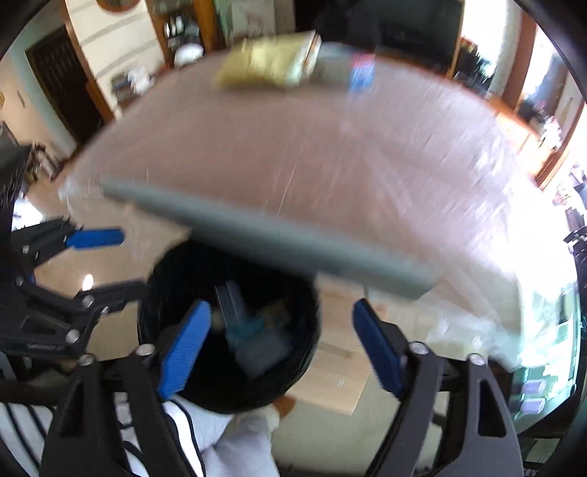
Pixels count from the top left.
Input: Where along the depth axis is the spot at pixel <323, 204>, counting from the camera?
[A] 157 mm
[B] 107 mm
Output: [A] 157 mm
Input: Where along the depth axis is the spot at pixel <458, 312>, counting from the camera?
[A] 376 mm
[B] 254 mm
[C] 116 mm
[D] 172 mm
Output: [C] 116 mm
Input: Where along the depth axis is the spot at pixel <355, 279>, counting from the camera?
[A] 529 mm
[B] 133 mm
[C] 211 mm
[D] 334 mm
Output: [B] 133 mm
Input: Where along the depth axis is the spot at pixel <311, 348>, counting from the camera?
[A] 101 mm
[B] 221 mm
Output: [B] 221 mm
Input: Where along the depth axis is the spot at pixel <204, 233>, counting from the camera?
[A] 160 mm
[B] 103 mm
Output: [A] 160 mm
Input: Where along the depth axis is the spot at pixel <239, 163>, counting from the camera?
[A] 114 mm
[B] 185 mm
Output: [B] 185 mm
